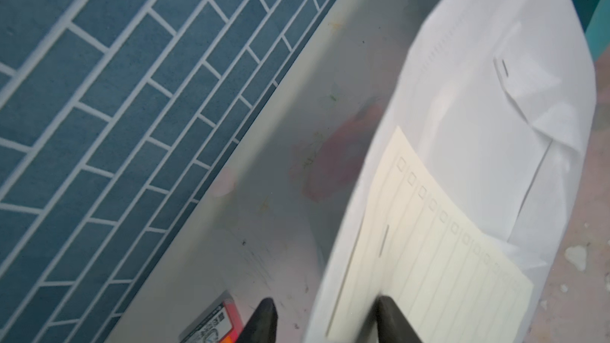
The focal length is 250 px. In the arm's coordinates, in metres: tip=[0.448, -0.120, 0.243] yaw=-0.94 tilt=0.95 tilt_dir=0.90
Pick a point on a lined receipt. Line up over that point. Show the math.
Lined receipt: pixel (425, 259)
Where the gripper would land: (326, 300)
Gap right in the picture: about 0.036 m
Gap up in the picture: about 0.014 m
Picture right, in the arm's axes = (cos(yaw), sin(yaw)) = (cos(-0.94), sin(-0.94)) = (0.590, -0.808)
Picture up, in the arm's axes = (-sin(yaw), cos(yaw)) = (0.808, 0.590)
Move = gap right * picture right + gap up * picture up = 0.036 * (0.590, -0.808) + 0.014 * (0.808, 0.590) = (0.033, -0.021) m
Target = tip + move = (0.448, -0.120) + (0.033, -0.021) = (0.481, -0.141) m
Length of the move = sqrt(0.033^2 + (-0.021)^2) = 0.039 m
Lined up to begin with (within 0.02 m)? 0.039 >= 0.02, so no
